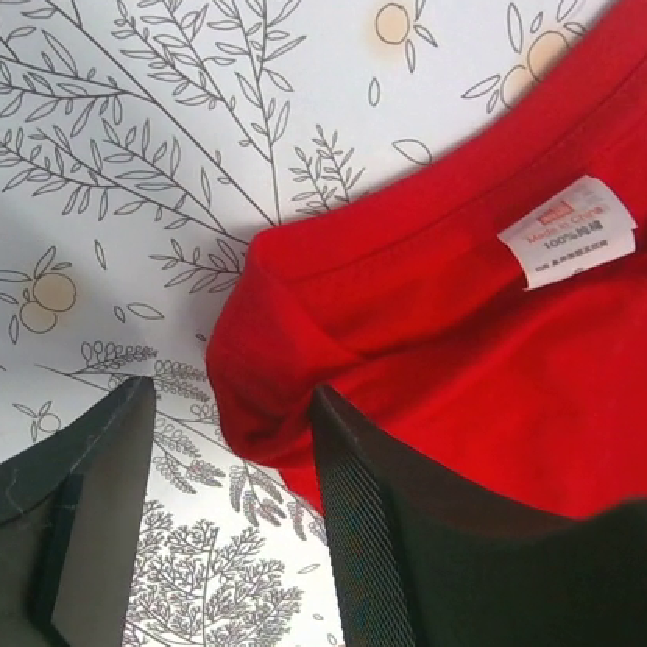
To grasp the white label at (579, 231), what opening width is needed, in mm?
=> 25
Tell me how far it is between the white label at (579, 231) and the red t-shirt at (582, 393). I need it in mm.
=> 61
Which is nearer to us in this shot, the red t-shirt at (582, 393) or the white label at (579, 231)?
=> white label
